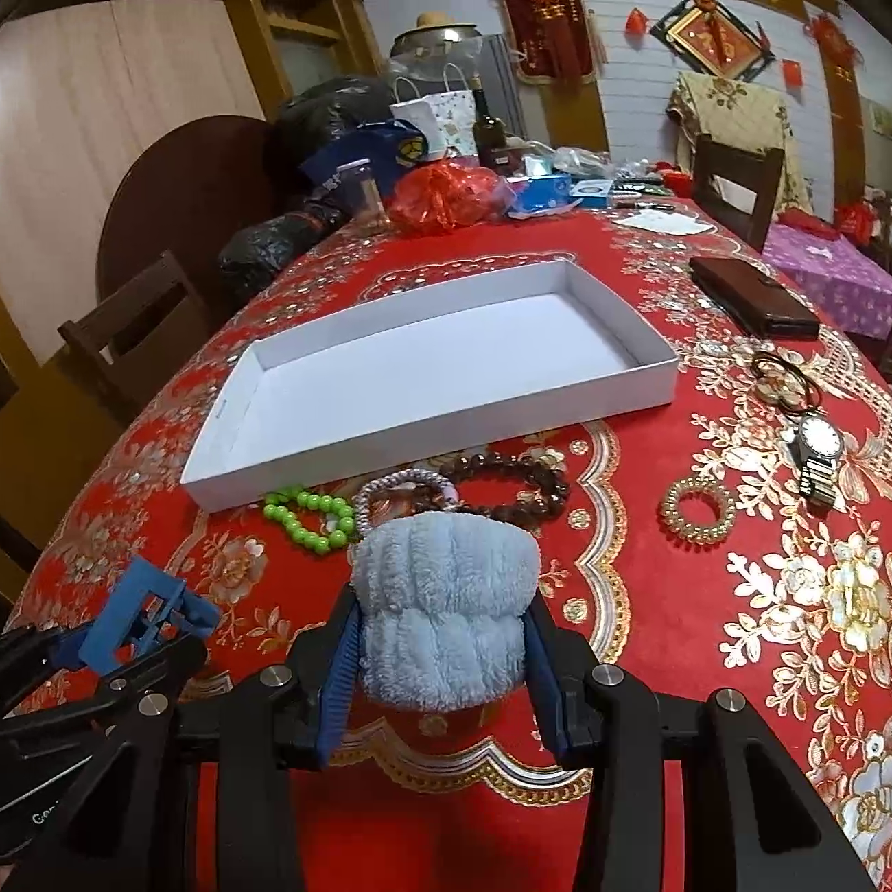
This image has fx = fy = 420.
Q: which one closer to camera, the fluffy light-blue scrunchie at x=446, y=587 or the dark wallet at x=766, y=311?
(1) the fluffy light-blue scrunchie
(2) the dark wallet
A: 1
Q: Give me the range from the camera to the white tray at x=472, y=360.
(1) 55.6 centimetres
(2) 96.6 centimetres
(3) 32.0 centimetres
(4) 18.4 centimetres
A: 3
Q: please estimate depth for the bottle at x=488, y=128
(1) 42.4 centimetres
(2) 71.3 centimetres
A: 2
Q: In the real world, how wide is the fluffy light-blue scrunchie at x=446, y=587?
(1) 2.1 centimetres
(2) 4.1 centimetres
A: 2
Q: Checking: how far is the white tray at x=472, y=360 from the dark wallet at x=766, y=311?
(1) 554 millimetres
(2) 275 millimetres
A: 2
